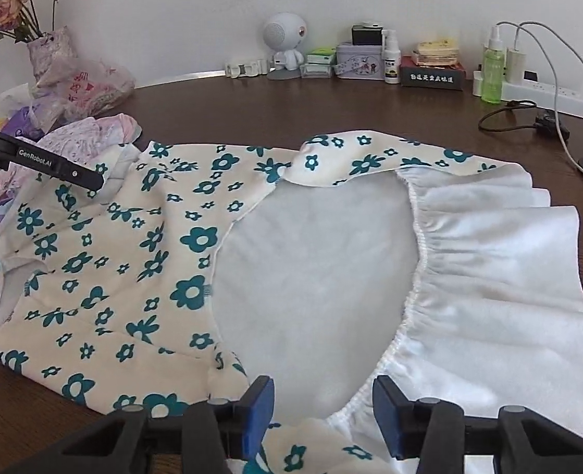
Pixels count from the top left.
Prompt: closer one? the spot at 247,98 / the spot at 45,39
Response: the spot at 247,98

Prompt: In terms of depth, which comes first from the camera: the spot at 402,303 or the spot at 298,118?
Response: the spot at 402,303

Prompt: What is the true 3D distance from the spot at 203,26 to the spot at 298,118? Report lengths in cm. A rough figure will do. Spell it out.
Response: forty-four centimetres

Prompt: How far from the camera would you say the spot at 203,26 is? Report lengths in cm. A rough figure will do. Spell it out.
Response: seventy-six centimetres

Prompt: What distance is the spot at 322,36 from the camera at? Report lengths in cm. A rough figure will do. Spell it out.
Response: seventy centimetres

Prompt: Need depth of the spot at 210,451 from the camera. Report lengths in cm. A rough figure will do. Spell it out.
Response: seven centimetres

